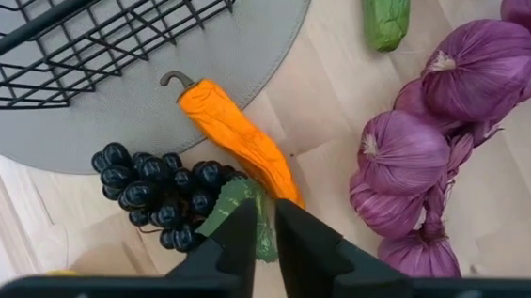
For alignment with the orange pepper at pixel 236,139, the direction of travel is left.
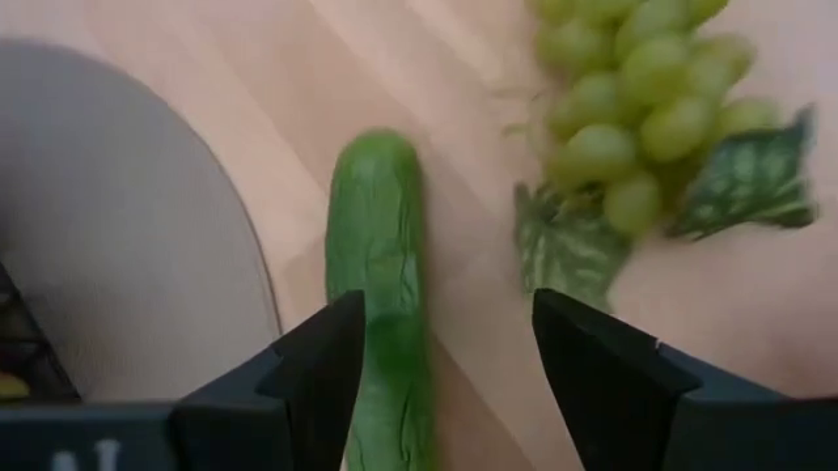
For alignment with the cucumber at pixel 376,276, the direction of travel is left.
